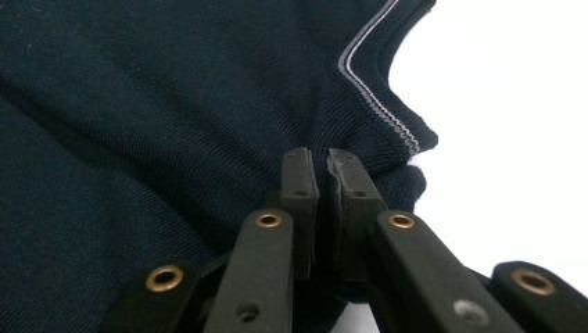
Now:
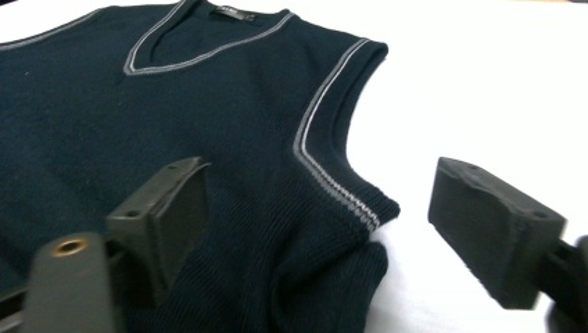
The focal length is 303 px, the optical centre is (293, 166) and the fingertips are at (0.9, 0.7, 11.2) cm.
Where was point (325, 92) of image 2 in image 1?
[370, 30]
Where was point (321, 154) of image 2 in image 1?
[367, 77]
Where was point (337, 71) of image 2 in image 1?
[383, 13]
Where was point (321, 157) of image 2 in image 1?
[367, 80]
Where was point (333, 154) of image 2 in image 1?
[379, 79]
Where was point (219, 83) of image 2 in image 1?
[262, 7]
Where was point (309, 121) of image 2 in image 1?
[354, 50]
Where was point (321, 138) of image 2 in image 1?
[366, 62]
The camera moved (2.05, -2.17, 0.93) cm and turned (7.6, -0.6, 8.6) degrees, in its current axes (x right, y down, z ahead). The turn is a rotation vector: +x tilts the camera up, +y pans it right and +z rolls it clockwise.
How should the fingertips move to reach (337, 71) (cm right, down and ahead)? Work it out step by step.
In image 1: (383, 13)
Lens distortion: small
Corrected for the turn = (383, 13) rotated by (-7.6, 0.6, -8.6) degrees = (361, 49)
Disparity in x = 361 − 337 = 24 px
Pixels from centre = 361 − 293 = 68 px
Depth = (focal length × move right − pixels from centre × move ahead) / disparity = (303 × 2.05 − 68 × 0.93) / 24 = (621.15 − 63.24) / 24 = 557.91 / 24 = 23.2 cm
Right of the camera = (x − centre x) × depth / focal length = (337 − 293) × 23.2 / 303 = 3.4 cm
Down from the camera = (y − centre y) × depth / focal length = (71 − 166) × 23.2 / 303 = -7.3 cm
Offset = (right, down, depth) − fingertips = (3.4, -7.3, 23.2) − (0.9, 0.7, 11.2) = (2.5, -8.0, 12.0) cm
Is that point where the fingertips would close? no
